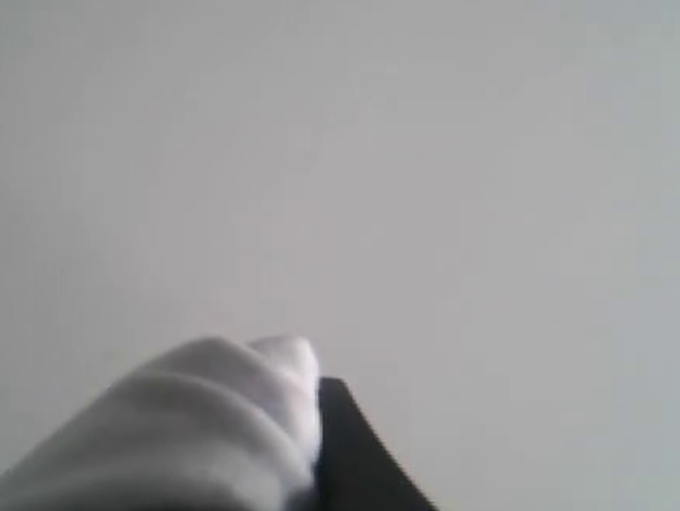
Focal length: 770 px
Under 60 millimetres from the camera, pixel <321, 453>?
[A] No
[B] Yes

[A]

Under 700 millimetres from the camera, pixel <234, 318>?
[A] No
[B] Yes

[B]

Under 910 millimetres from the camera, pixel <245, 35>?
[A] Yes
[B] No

[A]

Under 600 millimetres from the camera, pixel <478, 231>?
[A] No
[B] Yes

[B]

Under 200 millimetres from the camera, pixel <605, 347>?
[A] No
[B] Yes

[A]

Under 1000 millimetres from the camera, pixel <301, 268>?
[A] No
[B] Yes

[B]

